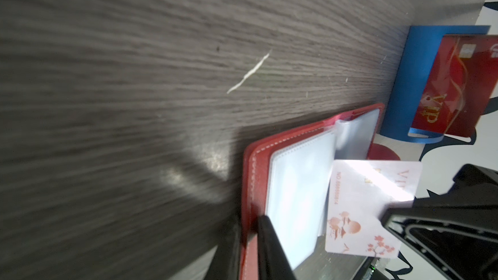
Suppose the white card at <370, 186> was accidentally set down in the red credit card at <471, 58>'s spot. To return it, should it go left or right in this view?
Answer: left
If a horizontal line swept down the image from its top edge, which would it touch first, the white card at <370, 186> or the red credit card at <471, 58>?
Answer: the red credit card
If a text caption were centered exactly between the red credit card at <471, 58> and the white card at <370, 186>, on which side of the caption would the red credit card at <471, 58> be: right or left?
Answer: right
